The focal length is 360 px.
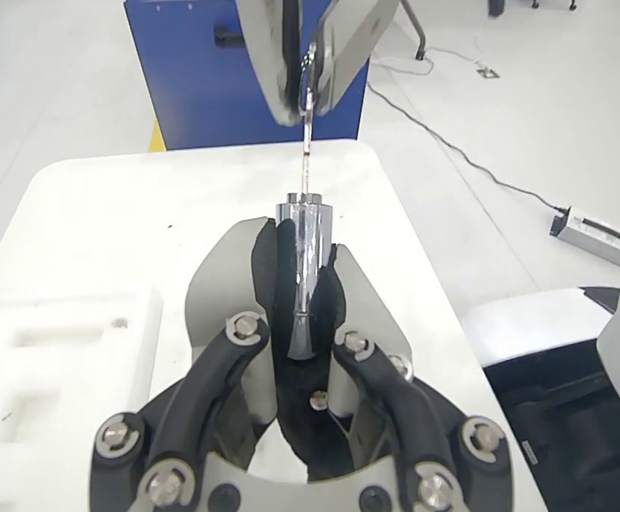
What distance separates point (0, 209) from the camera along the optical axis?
4.315ft

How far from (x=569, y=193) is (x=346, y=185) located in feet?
4.868

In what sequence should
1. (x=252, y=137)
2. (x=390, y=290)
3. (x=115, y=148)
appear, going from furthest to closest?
(x=115, y=148) → (x=252, y=137) → (x=390, y=290)

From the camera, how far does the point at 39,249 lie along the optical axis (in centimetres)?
47.7

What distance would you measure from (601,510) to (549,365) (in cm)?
24.4

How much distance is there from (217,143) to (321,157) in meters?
0.225

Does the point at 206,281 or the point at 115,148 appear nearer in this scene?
the point at 206,281

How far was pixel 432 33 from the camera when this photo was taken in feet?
8.642

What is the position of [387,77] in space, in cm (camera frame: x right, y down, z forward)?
(48.2, -110.1, 217.0)

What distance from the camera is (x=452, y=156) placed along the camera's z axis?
1692 millimetres

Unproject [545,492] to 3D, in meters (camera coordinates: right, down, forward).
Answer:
(0.398, 0.399, 0.582)

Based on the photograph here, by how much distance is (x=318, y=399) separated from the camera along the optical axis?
111 millimetres

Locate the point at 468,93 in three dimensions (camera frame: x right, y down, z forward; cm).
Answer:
(94.4, -96.5, 208.2)

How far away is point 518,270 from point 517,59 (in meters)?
1.933

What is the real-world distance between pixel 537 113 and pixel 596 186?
616 millimetres

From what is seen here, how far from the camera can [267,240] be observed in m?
0.114

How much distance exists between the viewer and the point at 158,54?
0.576m

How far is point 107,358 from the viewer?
355 millimetres

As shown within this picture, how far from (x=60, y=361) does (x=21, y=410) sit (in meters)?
0.054

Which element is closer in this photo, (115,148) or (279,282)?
(279,282)

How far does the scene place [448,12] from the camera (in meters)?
2.947

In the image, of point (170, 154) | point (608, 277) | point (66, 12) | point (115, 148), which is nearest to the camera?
point (170, 154)

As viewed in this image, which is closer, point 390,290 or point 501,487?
point 501,487
